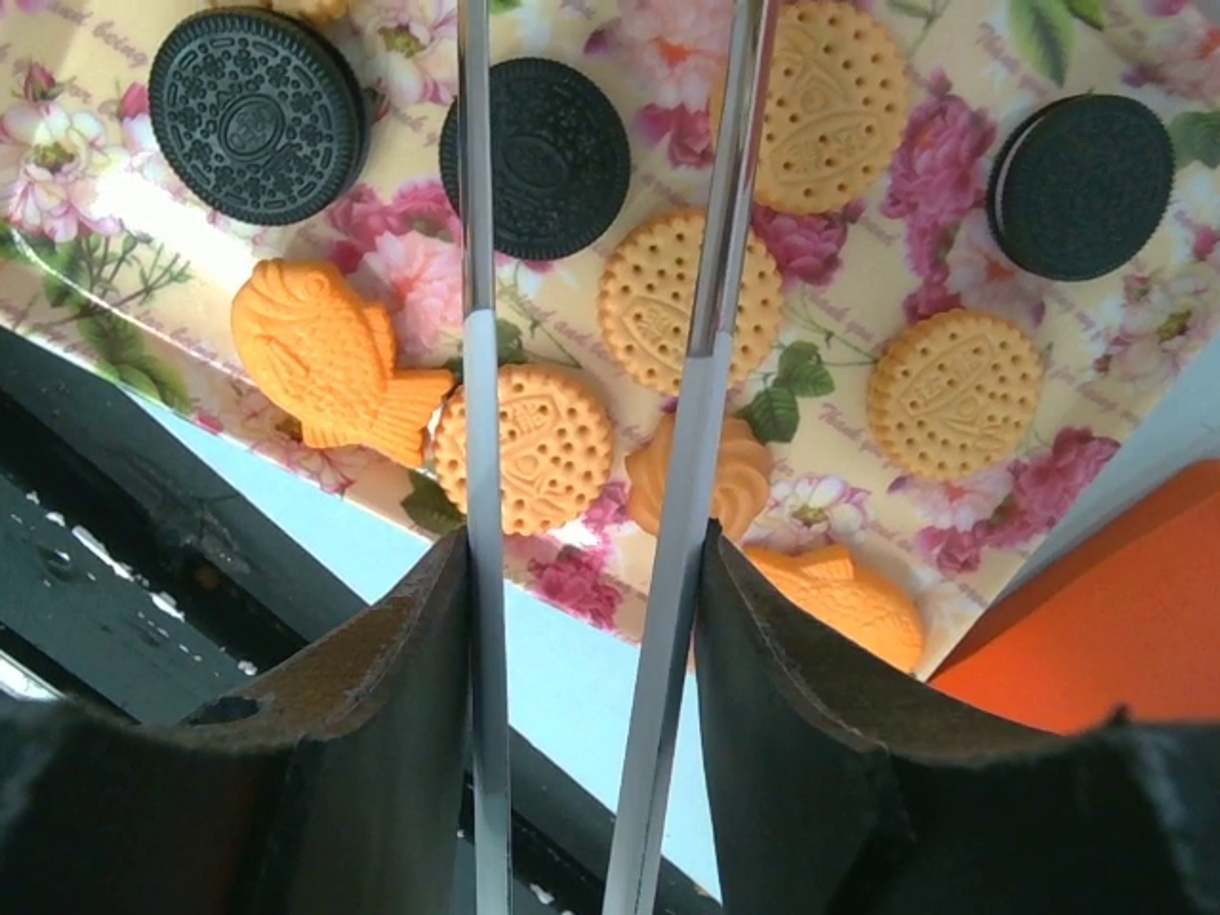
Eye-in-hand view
To grasp the golden cookie near [955, 380], what opening width is needed in cm? Digits only.
4.7
What's the camera depth reading for the dark cookie near [557, 124] in cm? Digits only.
19.2
depth of the golden cookie near [955, 380]
(Unit: cm) Digits only.
22.2
